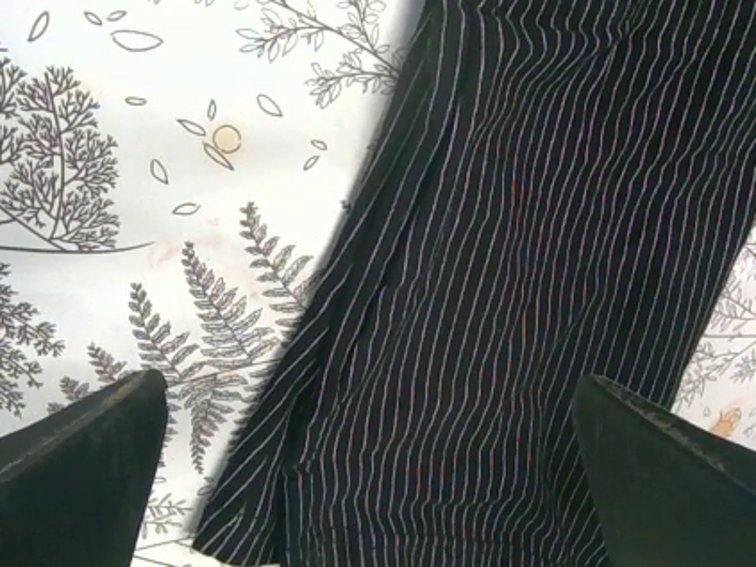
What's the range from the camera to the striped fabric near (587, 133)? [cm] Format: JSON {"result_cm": 22.1}
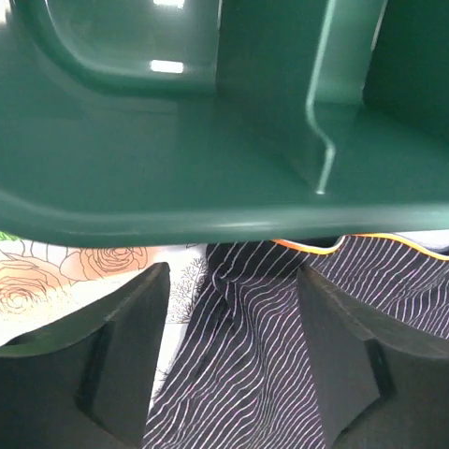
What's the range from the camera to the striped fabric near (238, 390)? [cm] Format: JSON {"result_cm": 21.8}
